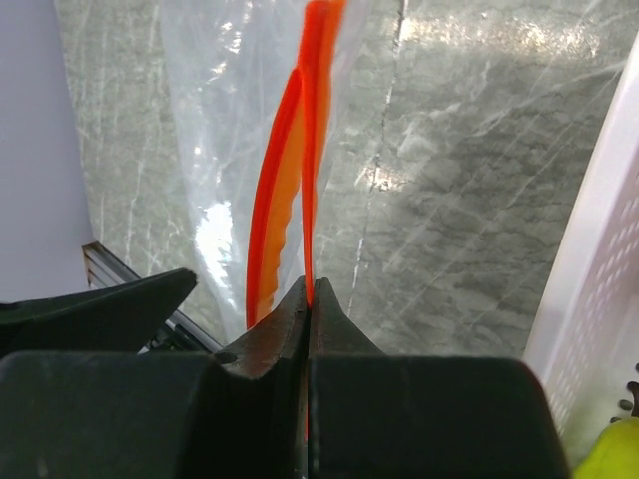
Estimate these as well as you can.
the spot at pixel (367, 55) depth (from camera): 23.8 cm
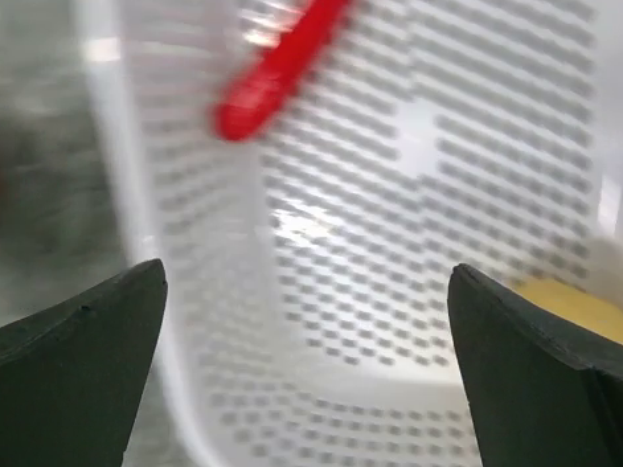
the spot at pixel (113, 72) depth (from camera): 20.5 cm
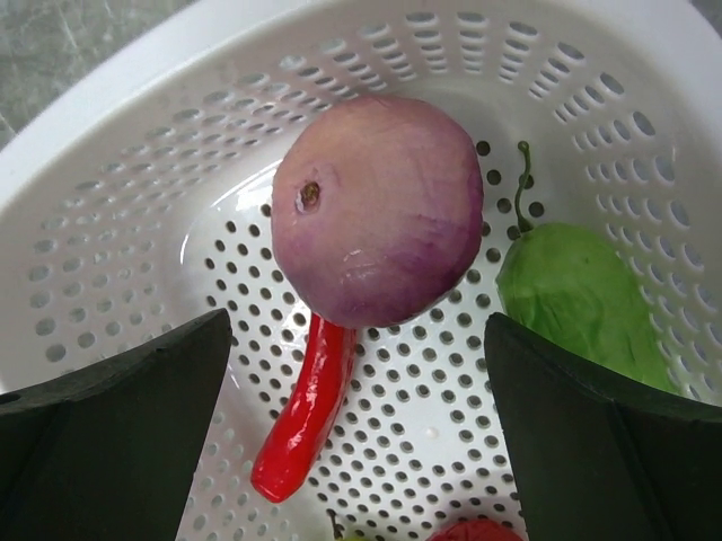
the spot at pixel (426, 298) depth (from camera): 13.0 cm
